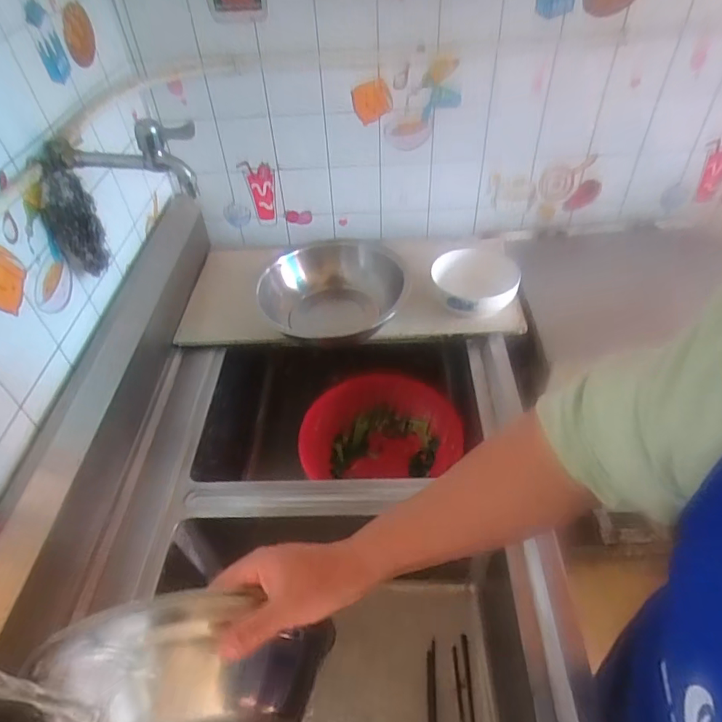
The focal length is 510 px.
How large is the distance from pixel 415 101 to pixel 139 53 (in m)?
0.456

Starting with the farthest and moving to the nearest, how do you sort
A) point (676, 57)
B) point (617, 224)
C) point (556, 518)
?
point (617, 224)
point (676, 57)
point (556, 518)

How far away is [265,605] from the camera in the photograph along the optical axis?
372 millimetres

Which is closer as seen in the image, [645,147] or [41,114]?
[41,114]

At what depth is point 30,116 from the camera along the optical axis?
0.603 meters

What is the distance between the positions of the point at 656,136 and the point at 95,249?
0.946m

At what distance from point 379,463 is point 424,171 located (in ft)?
1.891

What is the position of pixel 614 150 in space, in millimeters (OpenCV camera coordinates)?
(458, -381, 920)

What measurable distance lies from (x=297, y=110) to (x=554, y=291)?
576 millimetres

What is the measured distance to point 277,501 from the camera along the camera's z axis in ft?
2.192

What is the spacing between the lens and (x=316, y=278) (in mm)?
916

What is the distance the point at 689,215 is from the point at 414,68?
62.1 cm

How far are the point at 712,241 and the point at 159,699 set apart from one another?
116.8 centimetres

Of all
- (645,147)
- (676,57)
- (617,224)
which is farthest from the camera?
(617,224)

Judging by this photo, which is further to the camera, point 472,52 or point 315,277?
point 315,277

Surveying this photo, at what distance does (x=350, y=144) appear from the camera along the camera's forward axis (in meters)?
0.917

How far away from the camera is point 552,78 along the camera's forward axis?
80.2 cm

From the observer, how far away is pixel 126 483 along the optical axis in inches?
27.04

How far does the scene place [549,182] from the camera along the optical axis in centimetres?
95.8

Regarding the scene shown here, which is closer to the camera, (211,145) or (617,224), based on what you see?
(211,145)

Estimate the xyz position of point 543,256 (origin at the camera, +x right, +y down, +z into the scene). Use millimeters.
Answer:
(348, -200, 969)

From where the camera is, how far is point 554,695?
0.487 m

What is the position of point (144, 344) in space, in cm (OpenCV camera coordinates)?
(-35.3, -2.7, 82.4)
